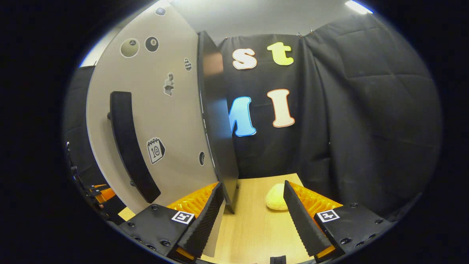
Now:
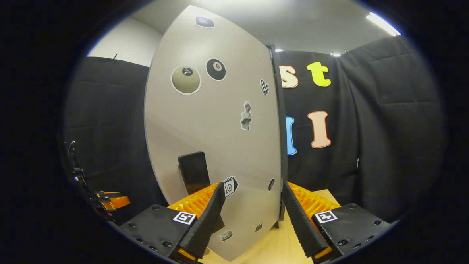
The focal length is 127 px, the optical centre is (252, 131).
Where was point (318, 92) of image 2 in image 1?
[279, 70]
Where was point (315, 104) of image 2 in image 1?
[276, 83]
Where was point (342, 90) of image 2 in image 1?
[308, 67]
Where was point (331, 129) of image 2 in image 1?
[295, 108]
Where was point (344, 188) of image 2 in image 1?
[318, 173]
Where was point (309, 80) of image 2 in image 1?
[269, 60]
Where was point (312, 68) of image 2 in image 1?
[273, 48]
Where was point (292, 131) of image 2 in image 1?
[249, 111]
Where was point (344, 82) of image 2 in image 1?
[309, 60]
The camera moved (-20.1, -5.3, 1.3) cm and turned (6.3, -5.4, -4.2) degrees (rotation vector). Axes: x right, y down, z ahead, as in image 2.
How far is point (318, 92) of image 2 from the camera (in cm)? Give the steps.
Match in image 1: (279, 70)
Lens distortion: too large to triangulate
Depth ≈ 85.1 cm
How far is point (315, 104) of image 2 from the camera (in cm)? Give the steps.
Match in image 1: (276, 83)
Lens distortion: too large to triangulate
Depth ≈ 84.9 cm
